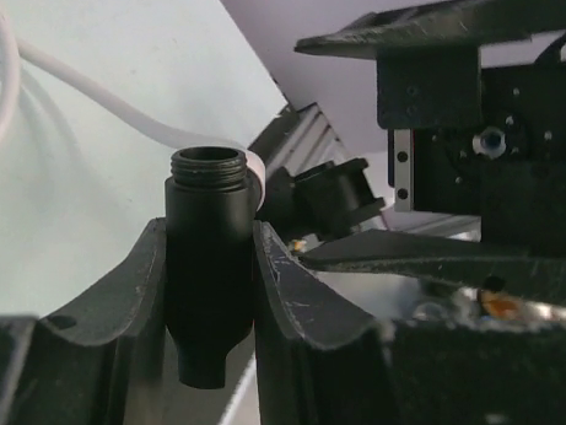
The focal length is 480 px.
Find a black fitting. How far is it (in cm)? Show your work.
Position in the image: (211, 197)
Endpoints: (209, 388), (212, 148)
Size in the image = √((212 - 209)² + (388 - 148)²) = 240 px
Physical size ≈ 6.4 cm
Distance from the camera = focal length × physical size / size in the image = 480 × 6.4 / 240 = 12.8 cm
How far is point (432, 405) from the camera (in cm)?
3.5
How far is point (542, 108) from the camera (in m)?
0.22
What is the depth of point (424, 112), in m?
0.24
